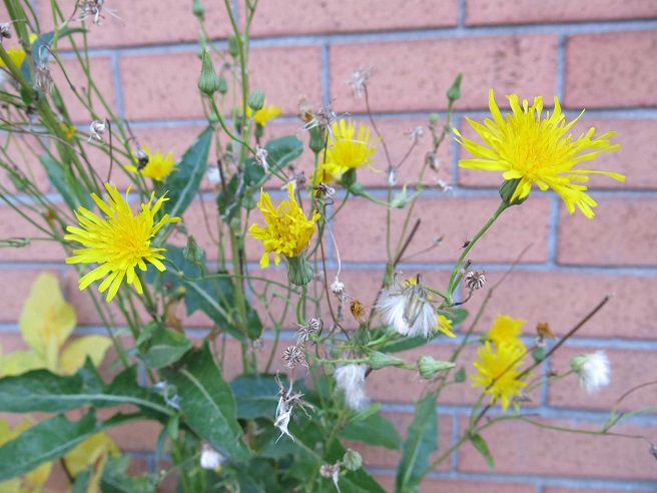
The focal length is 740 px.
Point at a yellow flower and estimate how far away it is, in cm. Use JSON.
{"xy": [538, 151], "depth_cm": 23.0}
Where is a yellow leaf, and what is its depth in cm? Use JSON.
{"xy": [46, 319], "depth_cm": 38.6}
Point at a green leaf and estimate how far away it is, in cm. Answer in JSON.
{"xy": [208, 403], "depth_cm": 28.3}
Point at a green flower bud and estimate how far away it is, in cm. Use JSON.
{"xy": [208, 75], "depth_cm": 24.3}
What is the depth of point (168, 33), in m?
0.36
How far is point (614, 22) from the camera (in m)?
0.33
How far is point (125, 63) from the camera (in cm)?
36.7
